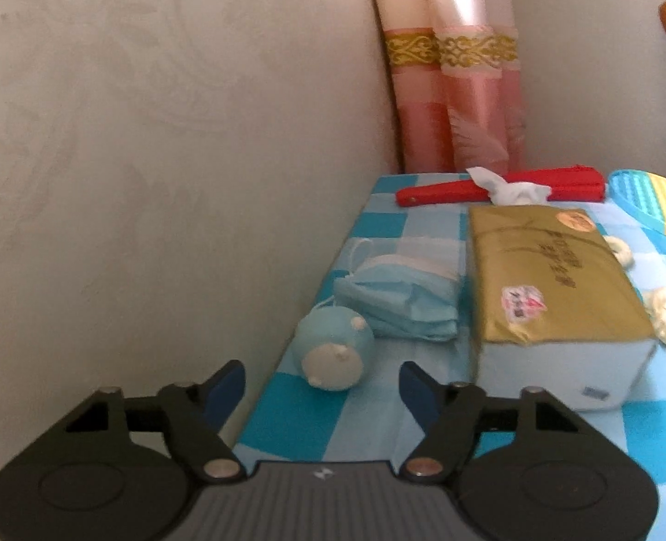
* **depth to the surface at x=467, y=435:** 3 inches.
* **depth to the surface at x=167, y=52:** 5 inches.
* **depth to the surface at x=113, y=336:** 4 inches.
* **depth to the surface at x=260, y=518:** 2 inches.
